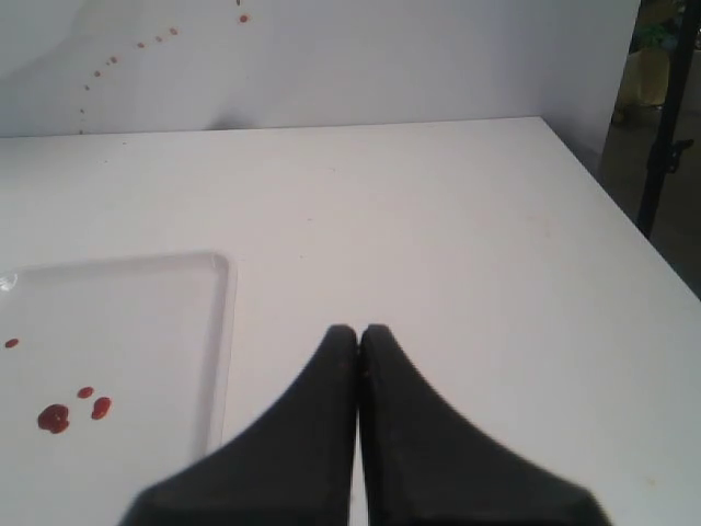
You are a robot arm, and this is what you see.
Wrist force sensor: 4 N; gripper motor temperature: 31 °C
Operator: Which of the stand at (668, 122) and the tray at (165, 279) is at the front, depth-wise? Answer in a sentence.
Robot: The tray is nearer.
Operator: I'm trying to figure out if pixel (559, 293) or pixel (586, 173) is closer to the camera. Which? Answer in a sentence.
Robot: The nearer one is pixel (559, 293).
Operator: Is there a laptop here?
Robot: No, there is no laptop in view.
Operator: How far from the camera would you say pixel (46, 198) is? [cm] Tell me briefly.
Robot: 58.1 cm from the camera.
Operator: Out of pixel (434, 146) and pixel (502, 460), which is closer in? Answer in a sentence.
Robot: Pixel (502, 460) is closer to the camera.
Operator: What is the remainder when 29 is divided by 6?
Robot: The remainder is 5.
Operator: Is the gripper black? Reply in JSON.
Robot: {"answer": "yes"}
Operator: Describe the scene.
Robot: A black gripper reaches over a white surface with a pale wall behind it. On the left is a white, tray-like area with a few dark red blobs, and more reddish spots are scattered on the wall. A dark pole stands in the background on the right.
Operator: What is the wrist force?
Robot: 4 N
